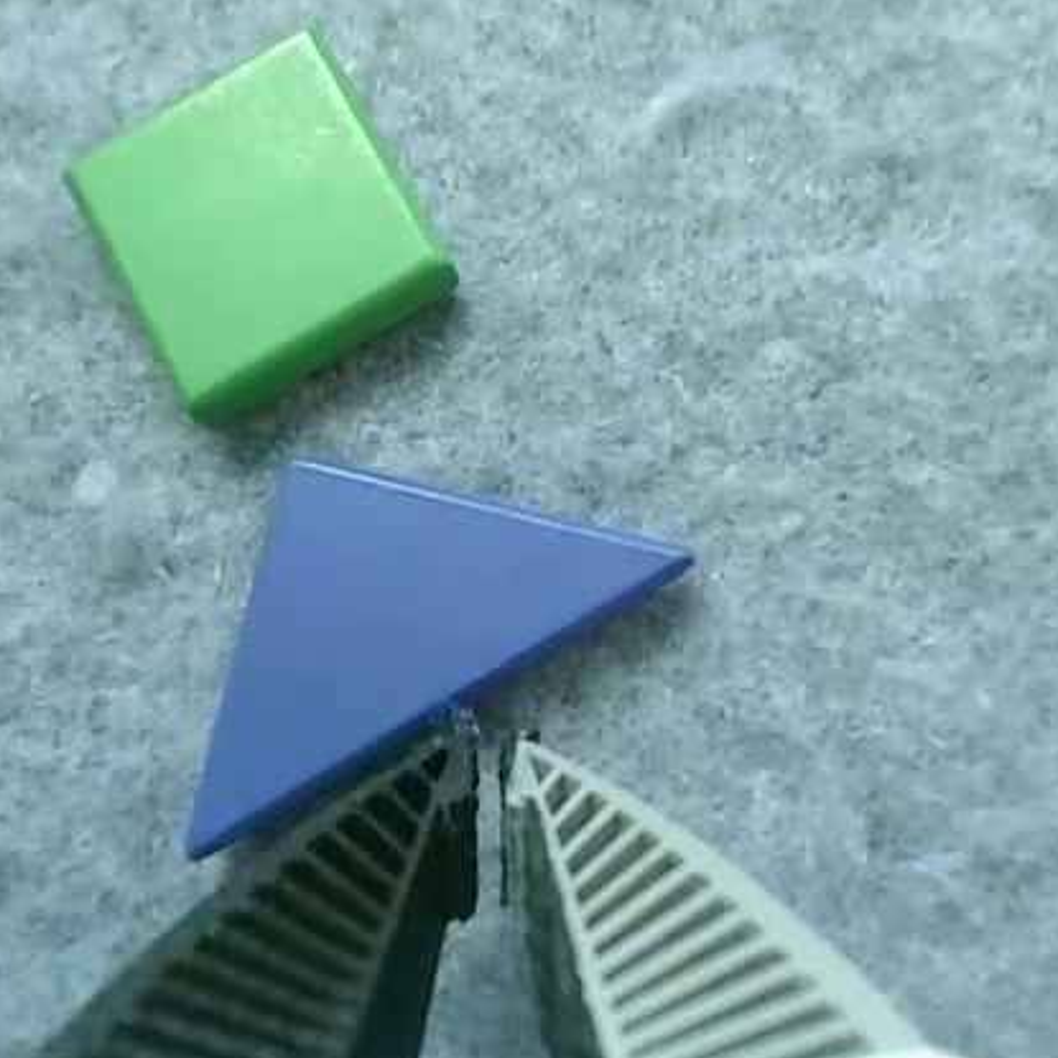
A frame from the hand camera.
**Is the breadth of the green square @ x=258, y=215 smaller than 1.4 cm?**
No.

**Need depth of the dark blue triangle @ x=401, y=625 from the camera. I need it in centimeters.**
Roughly 12.7 cm.

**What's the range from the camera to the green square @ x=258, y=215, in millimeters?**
Roughly 134 mm.

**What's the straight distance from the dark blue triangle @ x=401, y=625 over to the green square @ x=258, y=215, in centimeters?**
Roughly 5.1 cm.

